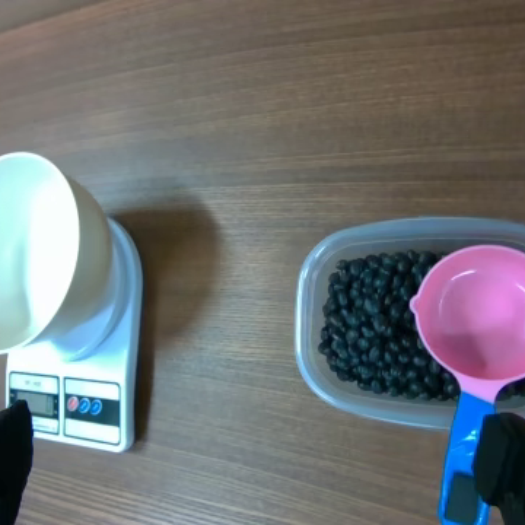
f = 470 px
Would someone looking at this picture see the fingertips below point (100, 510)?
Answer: no
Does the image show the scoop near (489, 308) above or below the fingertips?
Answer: above
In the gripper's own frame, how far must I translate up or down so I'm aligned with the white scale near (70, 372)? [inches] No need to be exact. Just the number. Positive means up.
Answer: -8
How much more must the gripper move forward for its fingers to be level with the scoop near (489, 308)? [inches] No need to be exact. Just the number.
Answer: 7
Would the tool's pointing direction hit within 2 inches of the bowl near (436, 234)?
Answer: no
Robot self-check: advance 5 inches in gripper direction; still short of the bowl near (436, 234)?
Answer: yes
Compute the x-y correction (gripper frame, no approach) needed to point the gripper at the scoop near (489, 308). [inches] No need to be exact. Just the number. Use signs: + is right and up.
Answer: (+5, -3)
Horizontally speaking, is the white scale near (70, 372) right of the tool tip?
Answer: no
